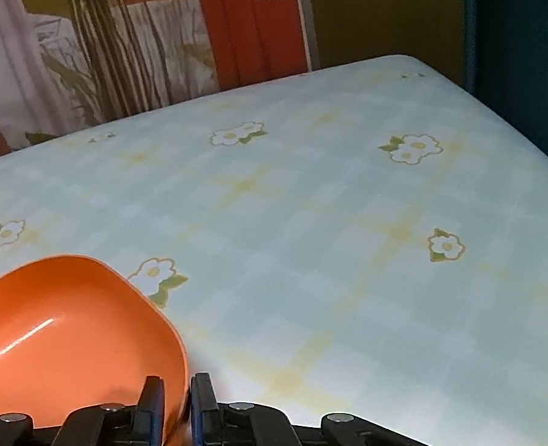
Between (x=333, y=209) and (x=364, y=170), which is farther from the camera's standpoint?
(x=364, y=170)

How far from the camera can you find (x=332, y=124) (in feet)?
1.196

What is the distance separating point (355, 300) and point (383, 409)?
6.1 centimetres

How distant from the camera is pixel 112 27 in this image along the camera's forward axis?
456mm

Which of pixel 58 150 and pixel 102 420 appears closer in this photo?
pixel 102 420

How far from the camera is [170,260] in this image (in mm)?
256

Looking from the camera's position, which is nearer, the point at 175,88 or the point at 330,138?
the point at 330,138

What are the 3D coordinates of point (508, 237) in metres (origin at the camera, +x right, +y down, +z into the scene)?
(0.136, 0.004, 0.239)

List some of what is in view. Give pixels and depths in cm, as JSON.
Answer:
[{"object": "table", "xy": [380, 248], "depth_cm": 24.4}, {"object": "orange plate", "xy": [51, 334], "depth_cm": 19.3}]

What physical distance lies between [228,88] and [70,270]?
0.364 metres

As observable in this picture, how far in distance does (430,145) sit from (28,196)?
32.0cm

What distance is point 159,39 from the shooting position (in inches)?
18.47

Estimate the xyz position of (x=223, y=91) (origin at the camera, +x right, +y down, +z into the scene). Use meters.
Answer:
(-0.053, -0.152, 0.511)

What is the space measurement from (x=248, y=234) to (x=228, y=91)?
253mm

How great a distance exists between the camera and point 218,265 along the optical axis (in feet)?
0.812

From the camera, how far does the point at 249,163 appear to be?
12.98 inches

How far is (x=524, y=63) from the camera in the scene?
1.128 feet

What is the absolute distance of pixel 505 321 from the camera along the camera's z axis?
19.4 cm
